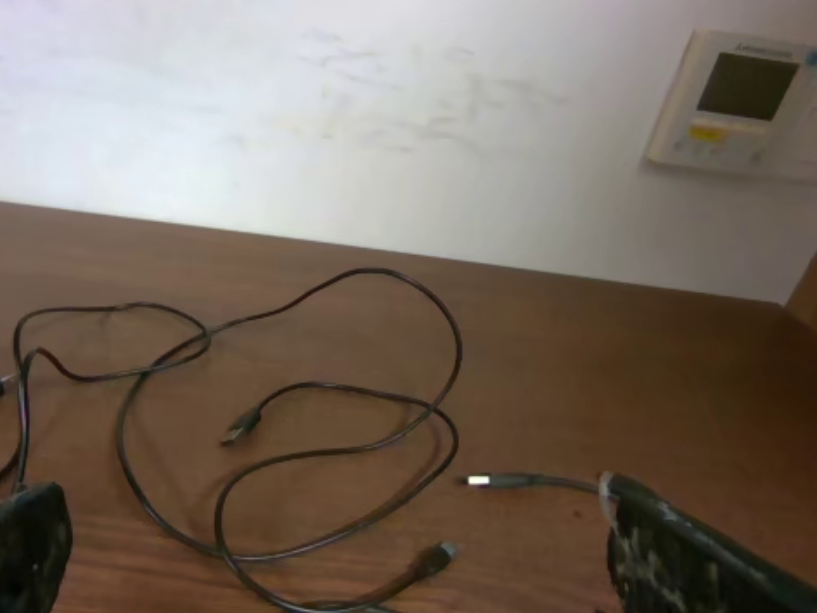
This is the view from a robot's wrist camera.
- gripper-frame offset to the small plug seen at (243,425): 64 mm to the left, 139 mm down and 216 mm forward
